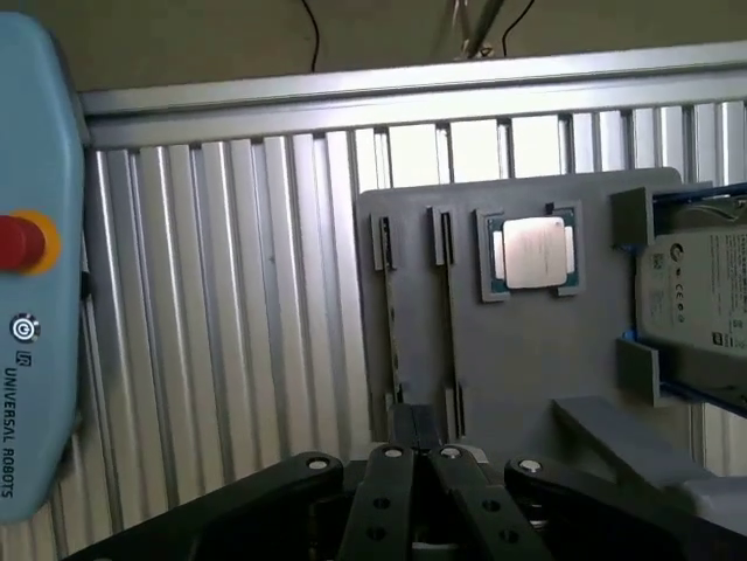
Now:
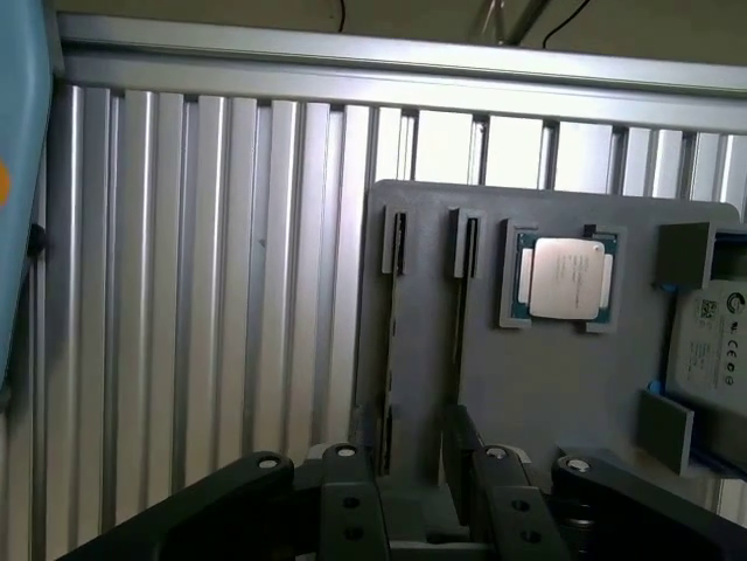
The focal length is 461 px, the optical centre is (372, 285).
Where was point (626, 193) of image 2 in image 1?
[578, 170]
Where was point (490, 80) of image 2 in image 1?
[446, 91]
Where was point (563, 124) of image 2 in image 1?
[514, 120]
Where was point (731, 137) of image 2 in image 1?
[663, 109]
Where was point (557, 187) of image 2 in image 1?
[516, 174]
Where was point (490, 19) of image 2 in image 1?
[457, 16]
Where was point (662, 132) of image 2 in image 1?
[602, 114]
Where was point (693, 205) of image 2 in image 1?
[638, 172]
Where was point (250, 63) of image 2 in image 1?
[240, 109]
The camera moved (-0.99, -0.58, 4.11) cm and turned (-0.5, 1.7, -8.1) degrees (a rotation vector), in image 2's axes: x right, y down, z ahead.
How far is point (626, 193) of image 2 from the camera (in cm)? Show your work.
Match in image 1: (578, 170)
Lens distortion: small
Corrected for the turn = (578, 170) rotated by (0.5, -1.7, 8.1) degrees = (576, 196)
Disparity in x = 576 − 626 = -50 px
Pixels from centre = 576 − 372 = 204 px
Depth = (focal length × move right − pixels from centre × move ahead) ÷ disparity = (461 × (-0.99) − 204 × 4.11) ÷ (-50) = (-456.39 − 838.44) ÷ (-50) = -1294.83 ÷ (-50) = 25.9 cm
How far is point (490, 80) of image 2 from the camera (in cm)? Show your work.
Match in image 1: (446, 91)
Lens distortion: small
Corrected for the turn = (446, 91) rotated by (0.5, -1.7, 8.1) degrees = (459, 99)
Disparity in x = 459 − 490 = -31 px
Pixels from centre = 459 − 372 = 87 px
Depth = (focal length × move right − pixels from centre × move ahead) ÷ disparity = (461 × (-0.99) − 87 × 4.11) ÷ (-31) = (-456.39 − 357.57) ÷ (-31) = -813.96 ÷ (-31) = 26.3 cm
